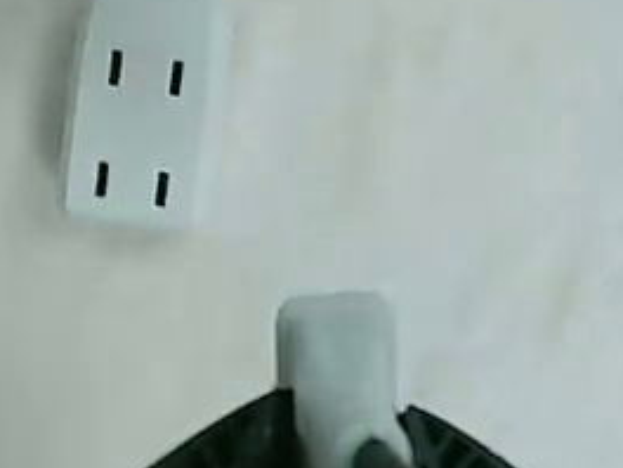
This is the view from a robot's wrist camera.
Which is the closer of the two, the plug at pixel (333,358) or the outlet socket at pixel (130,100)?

The plug, by the look of it.

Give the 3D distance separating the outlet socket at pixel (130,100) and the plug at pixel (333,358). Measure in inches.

The distance is about 4.4 inches.

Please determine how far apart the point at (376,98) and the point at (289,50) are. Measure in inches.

Roughly 0.8 inches in a straight line.

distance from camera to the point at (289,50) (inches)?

Looks like 9.2 inches.

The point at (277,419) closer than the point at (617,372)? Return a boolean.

True

